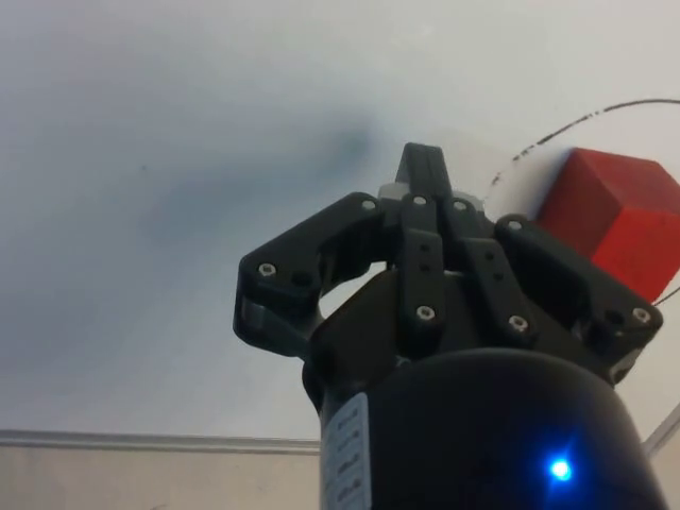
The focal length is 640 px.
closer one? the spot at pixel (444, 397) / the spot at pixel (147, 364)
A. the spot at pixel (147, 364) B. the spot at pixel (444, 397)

B

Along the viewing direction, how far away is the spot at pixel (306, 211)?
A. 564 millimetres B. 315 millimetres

B

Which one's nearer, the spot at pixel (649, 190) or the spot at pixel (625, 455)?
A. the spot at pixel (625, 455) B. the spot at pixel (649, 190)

A

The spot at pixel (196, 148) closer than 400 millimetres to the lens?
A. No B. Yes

B

